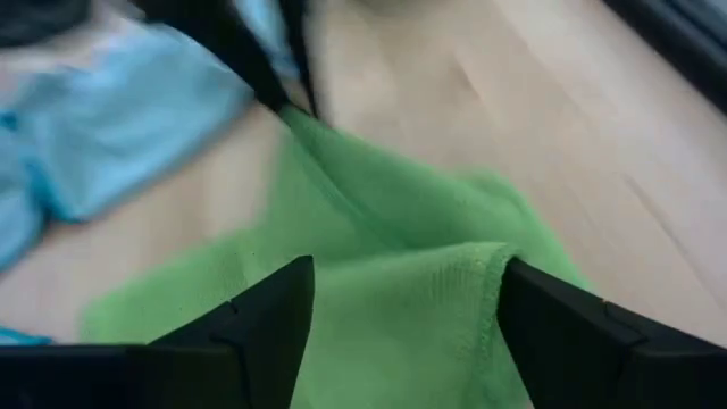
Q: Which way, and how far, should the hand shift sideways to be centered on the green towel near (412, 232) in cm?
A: 1.3 centimeters to the right
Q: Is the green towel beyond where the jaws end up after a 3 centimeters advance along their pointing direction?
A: Yes
